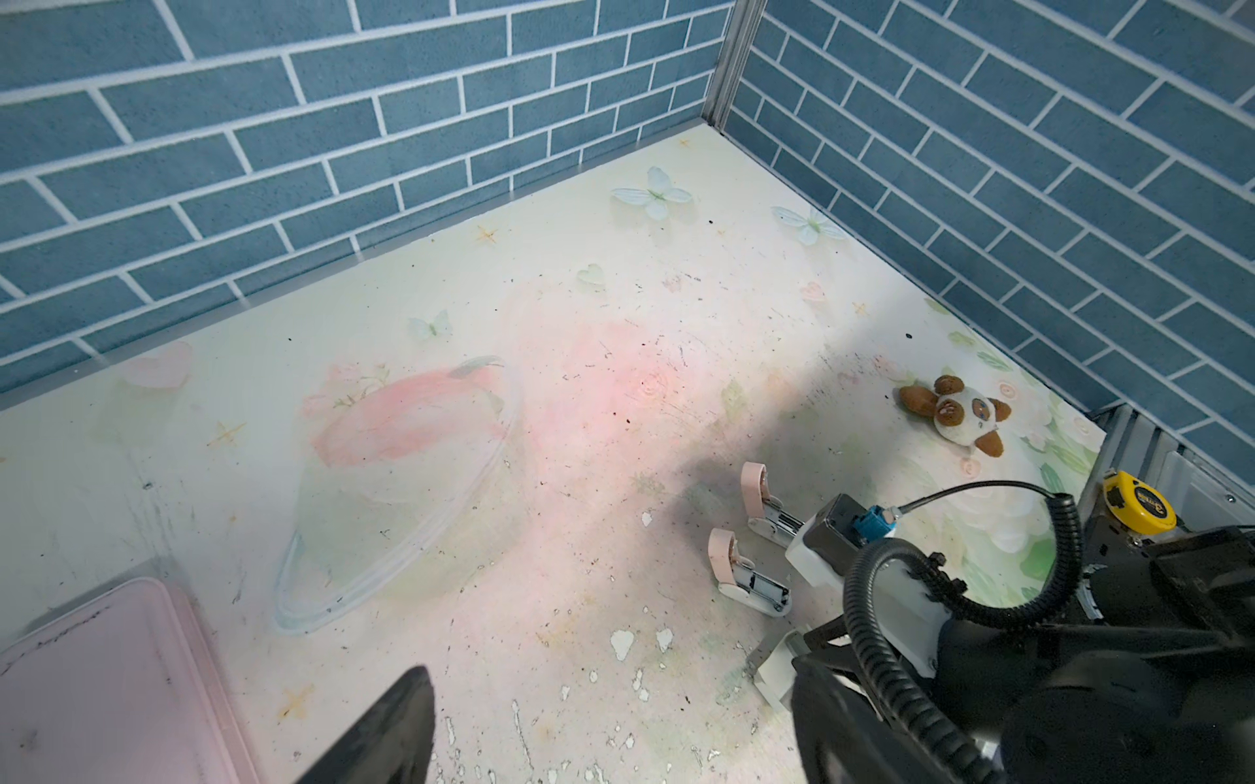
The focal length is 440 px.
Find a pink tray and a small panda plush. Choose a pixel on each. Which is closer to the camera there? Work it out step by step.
Pink tray: pixel (115, 709), depth ≈ 26.4 cm
Small panda plush: pixel (965, 415), depth ≈ 47.7 cm
Depths: 26.4 < 47.7
Closer: pink tray
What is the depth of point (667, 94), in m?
0.689
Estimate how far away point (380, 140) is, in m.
0.451
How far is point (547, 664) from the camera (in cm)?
33.7
